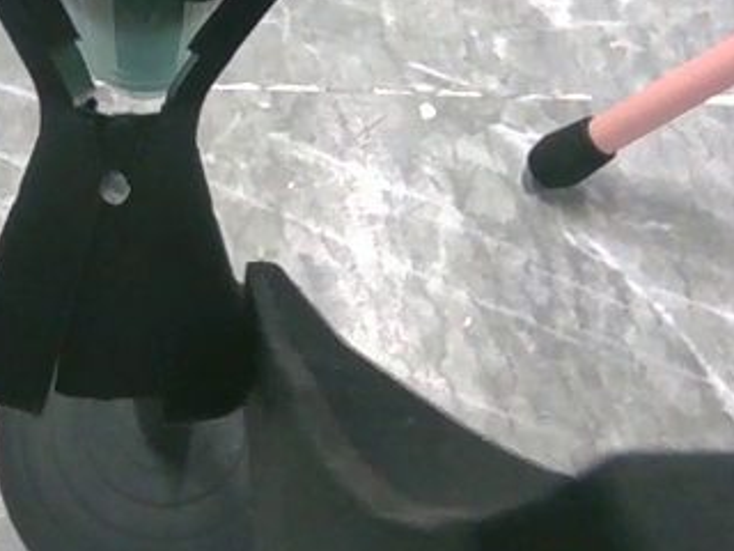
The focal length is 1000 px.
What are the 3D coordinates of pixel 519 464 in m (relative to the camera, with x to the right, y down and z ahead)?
(0.011, 0.014, 0.083)

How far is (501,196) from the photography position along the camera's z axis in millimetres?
376

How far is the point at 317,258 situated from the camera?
35.9 centimetres

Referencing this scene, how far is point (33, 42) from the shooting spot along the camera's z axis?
0.11m

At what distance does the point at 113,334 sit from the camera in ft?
0.44

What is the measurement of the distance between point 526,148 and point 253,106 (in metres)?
0.10

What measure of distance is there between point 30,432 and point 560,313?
0.18 metres

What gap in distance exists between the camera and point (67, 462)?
0.31 meters

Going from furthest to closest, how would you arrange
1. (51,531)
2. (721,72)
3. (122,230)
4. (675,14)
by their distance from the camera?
(675,14) > (721,72) > (51,531) > (122,230)

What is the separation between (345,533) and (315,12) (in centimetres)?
35.0

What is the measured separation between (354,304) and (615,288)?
0.09 metres

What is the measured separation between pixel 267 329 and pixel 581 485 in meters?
0.08

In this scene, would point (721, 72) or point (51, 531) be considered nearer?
point (51, 531)

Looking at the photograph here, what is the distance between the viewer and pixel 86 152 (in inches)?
4.73

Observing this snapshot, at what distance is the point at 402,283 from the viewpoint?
35.8cm

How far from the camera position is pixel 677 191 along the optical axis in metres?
0.38

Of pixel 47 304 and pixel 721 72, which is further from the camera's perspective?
pixel 721 72

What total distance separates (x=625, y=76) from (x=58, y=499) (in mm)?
260

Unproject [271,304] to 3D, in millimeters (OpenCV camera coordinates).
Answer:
(-12, 4, 128)

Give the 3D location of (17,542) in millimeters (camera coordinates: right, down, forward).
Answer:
(-110, 85, 309)

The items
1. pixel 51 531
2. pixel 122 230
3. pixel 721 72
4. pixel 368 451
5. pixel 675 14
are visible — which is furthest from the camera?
pixel 675 14

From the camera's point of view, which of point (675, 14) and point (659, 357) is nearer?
point (659, 357)

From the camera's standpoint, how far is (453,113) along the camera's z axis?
389 millimetres
